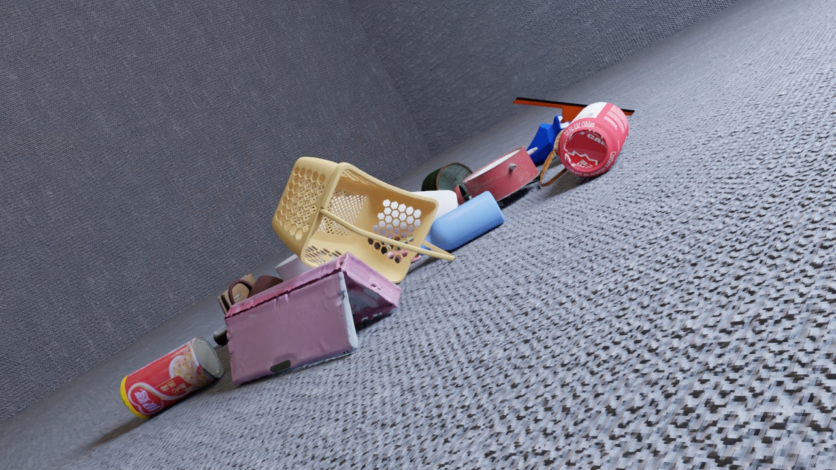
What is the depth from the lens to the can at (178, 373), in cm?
84.0
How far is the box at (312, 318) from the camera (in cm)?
69.2
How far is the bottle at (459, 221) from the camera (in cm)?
80.4
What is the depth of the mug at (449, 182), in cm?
114.3
